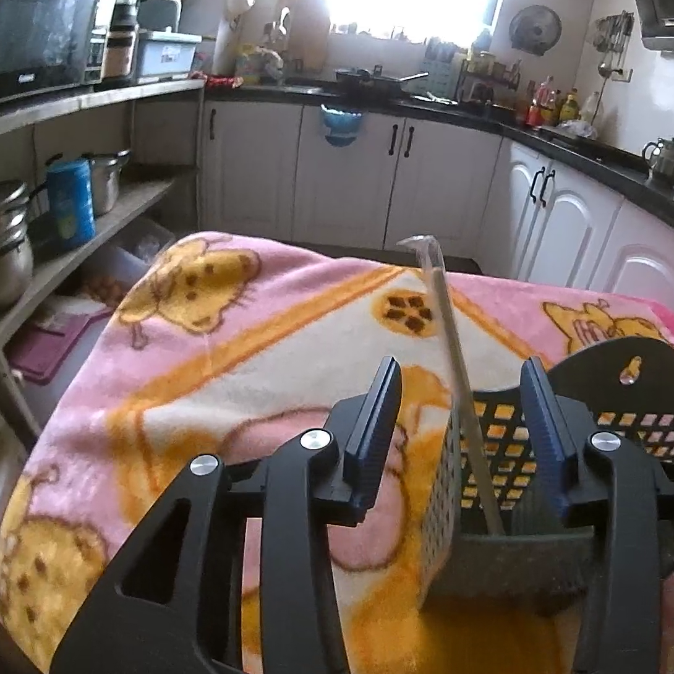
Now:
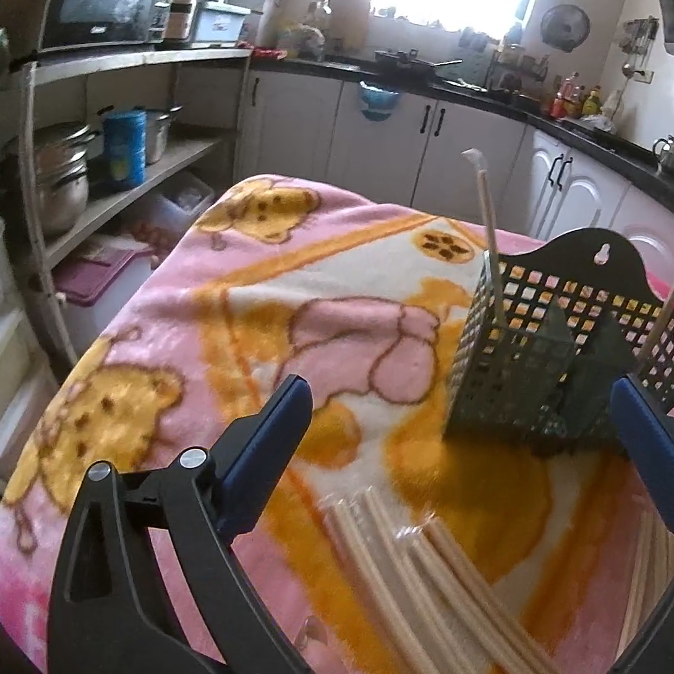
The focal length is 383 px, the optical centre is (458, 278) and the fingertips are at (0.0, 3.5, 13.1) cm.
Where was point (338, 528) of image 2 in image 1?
out of view
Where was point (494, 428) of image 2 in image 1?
[485, 597]
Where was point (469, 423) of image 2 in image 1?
[453, 594]
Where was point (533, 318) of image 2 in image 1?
[530, 459]
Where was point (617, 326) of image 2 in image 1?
[645, 448]
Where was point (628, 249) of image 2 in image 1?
[664, 350]
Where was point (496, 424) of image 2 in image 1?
[487, 594]
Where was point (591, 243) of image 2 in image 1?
[614, 360]
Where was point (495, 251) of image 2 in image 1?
[466, 387]
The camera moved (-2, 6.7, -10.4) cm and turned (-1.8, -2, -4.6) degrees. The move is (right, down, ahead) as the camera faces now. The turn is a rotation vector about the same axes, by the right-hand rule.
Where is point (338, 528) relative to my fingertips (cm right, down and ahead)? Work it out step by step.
Same point in image 1: out of view, so can't triangulate
Depth ≈ 18.4 cm
Right of the camera ≈ -7.2 cm
Down from the camera ≈ 14.9 cm
From the fingertips = (right, down, depth) - fingertips = (-7.2, 14.9, 18.4) - (0.0, 3.5, 13.1) = (-7.2, 11.4, 5.3) cm
Would closing now pinch that exact spot? no
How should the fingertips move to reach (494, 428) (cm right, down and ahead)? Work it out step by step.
Same point in image 1: (485, 597)
Lens distortion: too large to triangulate
Depth ≈ 27.3 cm
Right of the camera ≈ 2.7 cm
Down from the camera ≈ 11.3 cm
From the fingertips = (right, down, depth) - fingertips = (2.7, 11.3, 27.3) - (0.0, 3.5, 13.1) = (2.7, 7.8, 14.2) cm
Would closing now pinch that exact spot? no
